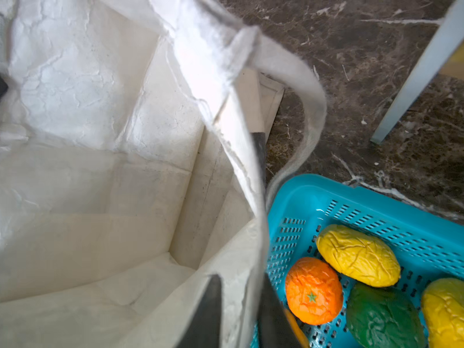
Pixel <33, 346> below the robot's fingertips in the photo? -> Yes.
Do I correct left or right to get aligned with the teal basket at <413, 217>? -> Right.
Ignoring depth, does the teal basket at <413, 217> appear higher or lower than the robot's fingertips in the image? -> Higher.
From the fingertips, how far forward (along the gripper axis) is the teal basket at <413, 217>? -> 6.1cm.
